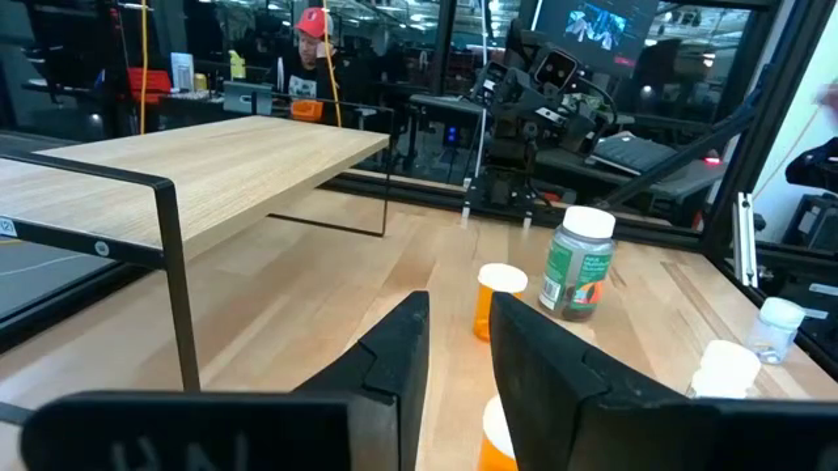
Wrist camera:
Question: Scanning the image from left to right, is the white cap @ (585, 221) passed before the white bottle @ (726, 374)?
[1] yes [2] no
Answer: 1

Question: To get the white bottle @ (726, 374) sharp after focusing on the white cap @ (585, 221), would the focus have to move farther out?
[1] yes [2] no
Answer: 2

Question: Is the white cap @ (585, 221) farther from the left or right edge of the photo?
[1] right [2] left
Answer: 2

Question: If the white bottle @ (726, 374) slid sideways at a constant speed, which way, right or left, would get it out of the photo sooner?
[1] right [2] left
Answer: 1

Question: Suppose scene points in front of the lens get negative z values. Which object's z is the minimum of the two, the white cap @ (585, 221) or the white bottle @ (726, 374)?
[1] the white bottle [2] the white cap
Answer: 2

